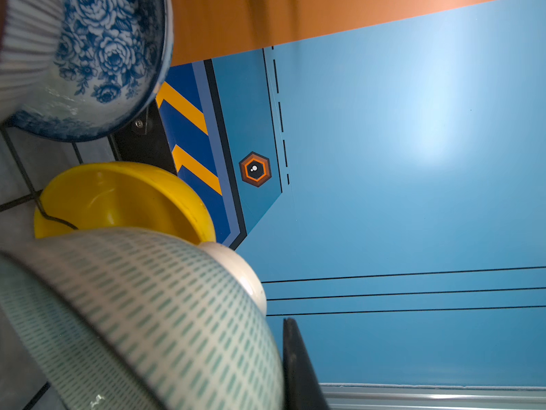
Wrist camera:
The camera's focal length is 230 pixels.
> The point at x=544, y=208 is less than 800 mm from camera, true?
Yes
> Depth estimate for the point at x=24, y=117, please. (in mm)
It's roughly 120 mm from the lens.
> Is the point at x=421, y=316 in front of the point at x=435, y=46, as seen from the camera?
No
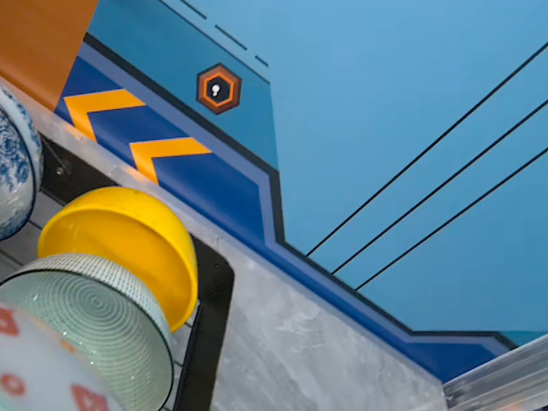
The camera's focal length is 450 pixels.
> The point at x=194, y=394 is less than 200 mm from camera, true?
No
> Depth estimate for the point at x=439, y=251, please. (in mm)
It's roughly 520 mm from the lens.
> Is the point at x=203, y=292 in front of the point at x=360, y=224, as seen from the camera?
Yes
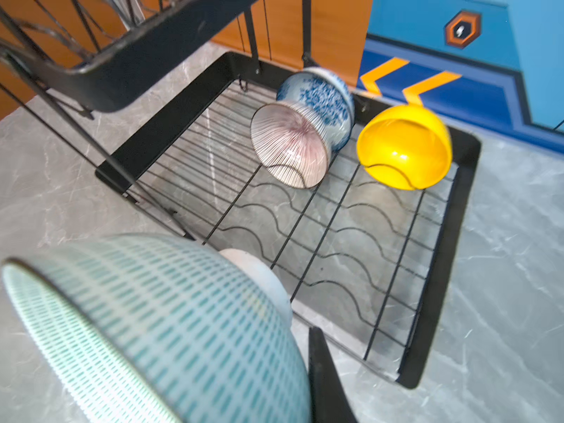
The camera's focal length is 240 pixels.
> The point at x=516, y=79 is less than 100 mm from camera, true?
No
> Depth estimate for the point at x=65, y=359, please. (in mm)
It's roughly 99 mm from the lens.
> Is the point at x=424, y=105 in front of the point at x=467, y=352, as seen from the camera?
No
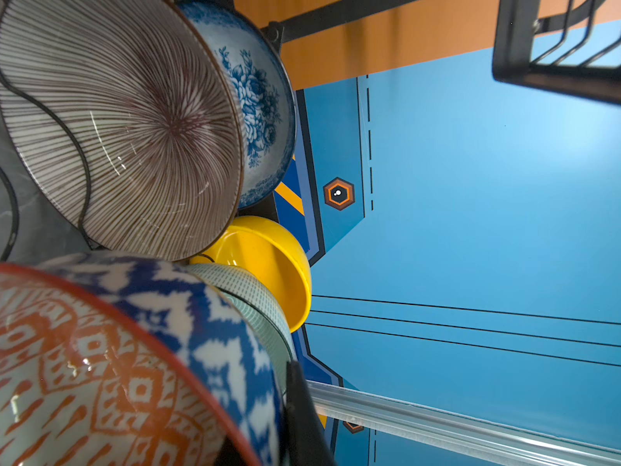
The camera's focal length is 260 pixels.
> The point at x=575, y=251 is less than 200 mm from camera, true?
No
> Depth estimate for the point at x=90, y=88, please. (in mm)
It's roughly 120 mm from the lens.
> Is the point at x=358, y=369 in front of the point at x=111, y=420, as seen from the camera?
No
